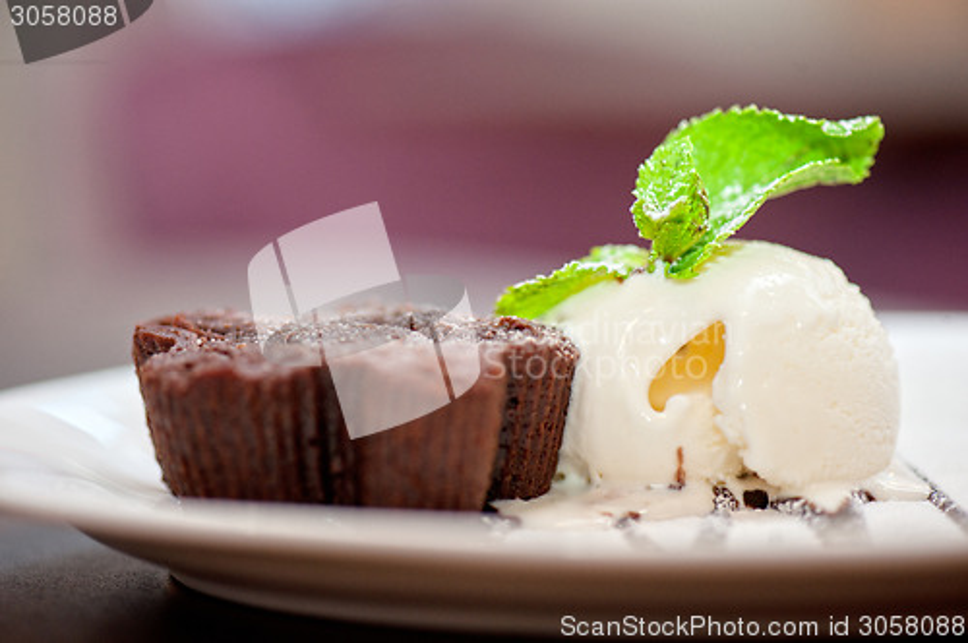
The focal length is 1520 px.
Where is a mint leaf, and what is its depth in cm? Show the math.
Position in the image: (738, 175)
Endpoints: (635, 219), (876, 117)
Span in the image = sqrt((876 - 635)**2 + (219 - 117)**2) = 262 px
True span ~ 4.9 cm
Distance = focal length * true span / span in the image = 1520 * 4.9 / 262 = 28.4 cm
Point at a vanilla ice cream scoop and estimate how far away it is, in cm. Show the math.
Position in the image: (728, 374)
Endpoints: (577, 378), (895, 370)
Span in the image = sqrt((895 - 577)**2 + (378 - 370)**2) = 318 px
True span ~ 5.6 cm
Distance = focal length * true span / span in the image = 1520 * 5.6 / 318 = 26.8 cm
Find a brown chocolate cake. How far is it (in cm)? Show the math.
Position in the image: (304, 421)
Endpoints: (146, 401), (564, 417)
Span in the image = sqrt((564 - 146)**2 + (417 - 401)**2) = 418 px
True span ~ 6.4 cm
Distance = focal length * true span / span in the image = 1520 * 6.4 / 418 = 23.3 cm
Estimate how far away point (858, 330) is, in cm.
27.4
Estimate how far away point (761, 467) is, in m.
0.26
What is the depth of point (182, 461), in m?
0.23
